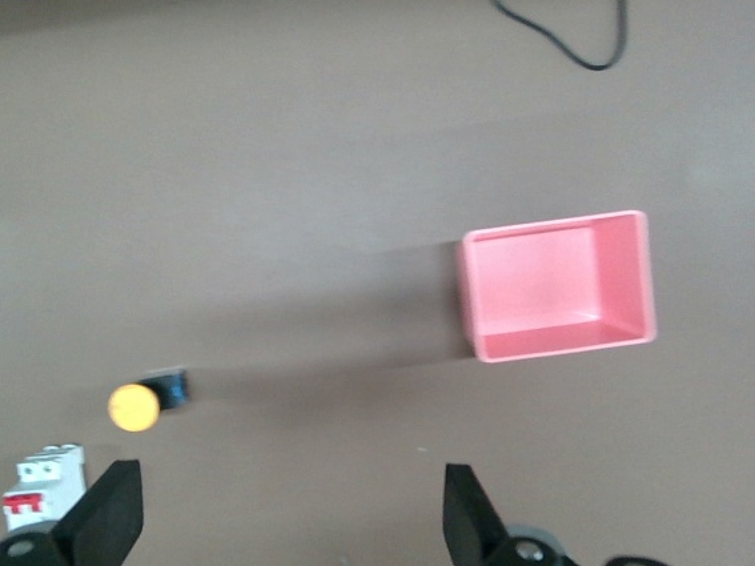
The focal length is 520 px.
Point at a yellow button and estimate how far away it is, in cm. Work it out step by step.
Position in the image: (135, 406)
Endpoints: (108, 407), (159, 407)
Size in the image = 159 − 108 = 51 px
Actual size ≈ 4.3 cm
Distance from the camera = focal length × actual size ÷ size in the image = 520 × 4.3 ÷ 51 = 43.8 cm
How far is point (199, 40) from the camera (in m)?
0.473
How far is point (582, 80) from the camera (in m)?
0.473
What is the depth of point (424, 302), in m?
0.489
